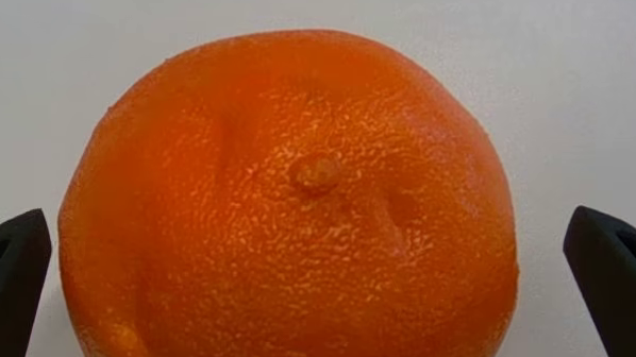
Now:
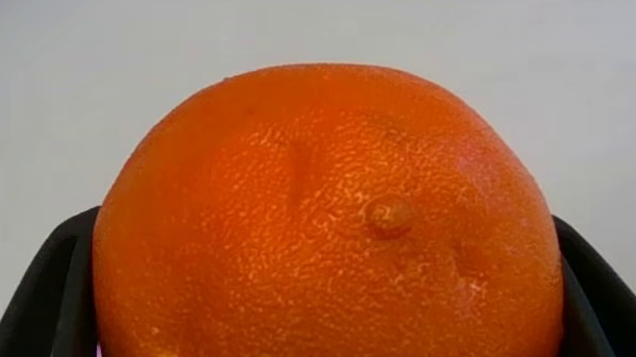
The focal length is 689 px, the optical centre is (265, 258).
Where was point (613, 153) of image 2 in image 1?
[573, 55]
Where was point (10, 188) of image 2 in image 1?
out of view
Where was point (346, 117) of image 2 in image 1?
moved
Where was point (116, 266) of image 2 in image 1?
on the gripper
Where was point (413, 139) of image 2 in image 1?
moved
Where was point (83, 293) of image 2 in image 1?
on the gripper
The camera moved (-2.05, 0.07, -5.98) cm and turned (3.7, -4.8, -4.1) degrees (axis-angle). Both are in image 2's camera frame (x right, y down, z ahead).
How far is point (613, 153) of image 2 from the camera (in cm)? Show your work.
Match in image 1: (573, 55)
Lens distortion: small
With the camera's turn undone = (573, 55) rotated by (-3.7, 4.8, 4.1) degrees = (652, 120)
Disparity in x = 652 - 613 = 39 px
Pixels from centre = 652 - 265 = 387 px
Depth = (focal length * move right - pixels from centre * move ahead) / disparity = (689 * (-2.05) - 387 * (-5.98)) / 39 = (-1412.45 - (-2314.26)) / 39 = 901.81 / 39 = 23.1 cm
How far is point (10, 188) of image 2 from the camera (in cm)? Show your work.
Match in image 1: out of view, so can't triangulate
Depth ~ 23.7 cm
